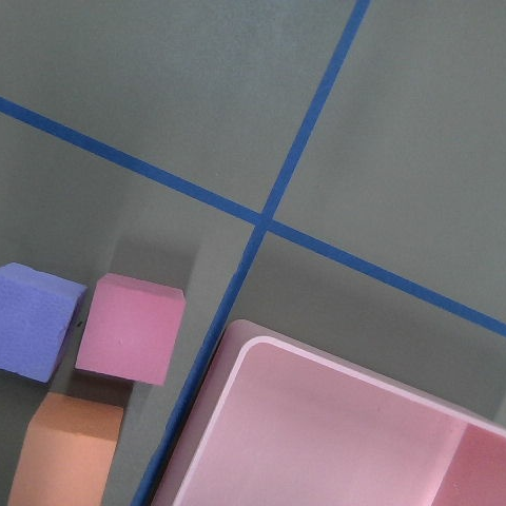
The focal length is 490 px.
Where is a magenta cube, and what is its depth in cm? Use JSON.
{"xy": [134, 322], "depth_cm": 32.0}
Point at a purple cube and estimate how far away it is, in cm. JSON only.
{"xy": [25, 308], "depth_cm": 31.2}
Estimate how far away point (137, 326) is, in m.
0.320
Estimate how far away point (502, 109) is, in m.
0.395
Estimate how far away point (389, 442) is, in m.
0.403
